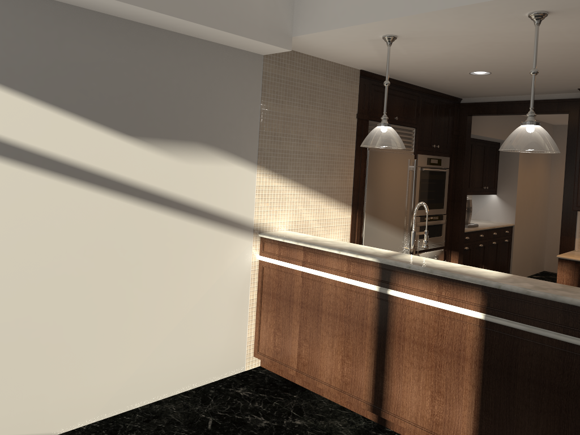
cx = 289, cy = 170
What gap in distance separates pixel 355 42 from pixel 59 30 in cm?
202

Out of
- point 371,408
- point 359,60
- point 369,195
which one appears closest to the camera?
point 371,408

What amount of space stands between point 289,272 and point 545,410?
6.03 ft

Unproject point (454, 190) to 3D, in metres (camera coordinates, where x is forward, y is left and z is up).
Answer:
(6.33, -2.08, -0.26)

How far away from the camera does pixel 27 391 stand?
2787 millimetres

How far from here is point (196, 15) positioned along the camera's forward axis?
3.08 metres

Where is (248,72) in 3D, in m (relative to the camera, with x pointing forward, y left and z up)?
(3.81, 0.31, 0.74)

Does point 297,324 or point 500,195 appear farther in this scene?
point 500,195

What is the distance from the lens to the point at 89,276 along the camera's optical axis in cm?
301

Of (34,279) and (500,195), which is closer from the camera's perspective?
(34,279)

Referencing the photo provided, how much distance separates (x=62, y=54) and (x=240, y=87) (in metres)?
1.31

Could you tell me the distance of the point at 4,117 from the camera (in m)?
2.63

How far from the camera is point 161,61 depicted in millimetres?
3270

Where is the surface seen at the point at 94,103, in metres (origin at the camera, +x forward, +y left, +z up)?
(2.97, 1.16, 0.40)

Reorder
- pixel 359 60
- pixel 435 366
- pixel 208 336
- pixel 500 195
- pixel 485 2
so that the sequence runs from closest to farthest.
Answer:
pixel 485 2 < pixel 435 366 < pixel 208 336 < pixel 359 60 < pixel 500 195

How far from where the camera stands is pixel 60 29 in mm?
2809

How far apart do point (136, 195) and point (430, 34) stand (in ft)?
7.30

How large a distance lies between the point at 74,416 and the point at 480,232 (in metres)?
5.57

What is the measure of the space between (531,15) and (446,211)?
3.69 m

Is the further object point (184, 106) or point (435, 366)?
point (184, 106)

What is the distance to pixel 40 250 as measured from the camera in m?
2.80

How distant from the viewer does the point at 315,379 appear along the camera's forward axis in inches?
140

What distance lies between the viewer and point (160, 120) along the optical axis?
3287 mm
